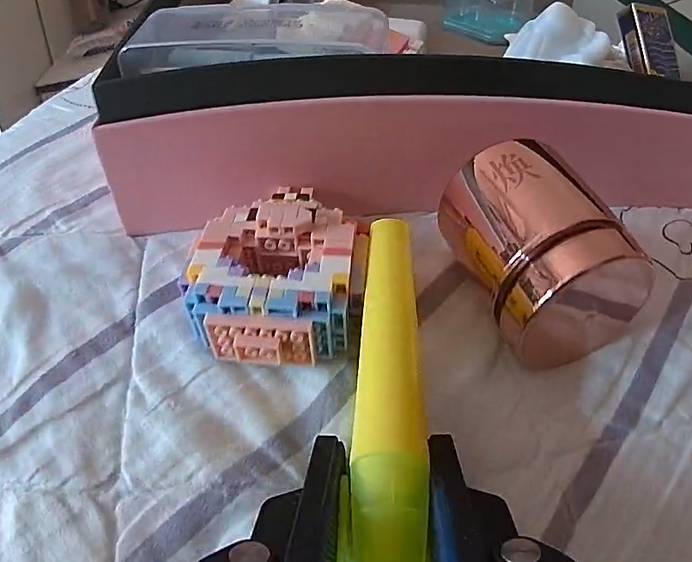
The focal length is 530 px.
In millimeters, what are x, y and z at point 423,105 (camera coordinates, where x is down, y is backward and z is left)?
(-54, -155, -23)

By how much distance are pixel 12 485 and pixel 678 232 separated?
0.798 feet

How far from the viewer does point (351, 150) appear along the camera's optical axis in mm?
165

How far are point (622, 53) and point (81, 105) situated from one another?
0.269 metres

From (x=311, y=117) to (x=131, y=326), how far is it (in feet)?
0.268

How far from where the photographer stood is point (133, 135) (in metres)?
0.151

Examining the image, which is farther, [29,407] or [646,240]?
[646,240]

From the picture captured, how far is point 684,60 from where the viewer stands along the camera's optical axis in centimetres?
23.4

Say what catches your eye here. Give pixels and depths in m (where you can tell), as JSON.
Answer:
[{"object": "long yellow tube", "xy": [386, 343], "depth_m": 0.121}, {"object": "clear case", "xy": [251, 36]}, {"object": "rose-gold tin", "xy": [549, 259], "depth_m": 0.119}, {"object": "white cloth", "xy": [561, 36], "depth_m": 0.165}, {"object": "striped quilt", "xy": [45, 396], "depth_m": 0.129}, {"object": "pastel brick model", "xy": [272, 287], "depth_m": 0.131}]

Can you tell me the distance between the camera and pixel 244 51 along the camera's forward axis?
0.162 m

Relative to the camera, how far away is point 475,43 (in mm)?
294

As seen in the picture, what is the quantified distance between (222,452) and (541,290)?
0.280 feet

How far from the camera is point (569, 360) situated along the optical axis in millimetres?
141

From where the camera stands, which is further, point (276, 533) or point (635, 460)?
point (635, 460)

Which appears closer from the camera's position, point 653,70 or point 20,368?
point 20,368

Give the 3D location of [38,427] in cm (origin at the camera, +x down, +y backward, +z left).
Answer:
(3.8, -12.2, 8.4)

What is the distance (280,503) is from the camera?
9.5cm

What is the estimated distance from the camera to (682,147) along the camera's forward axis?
0.172 m
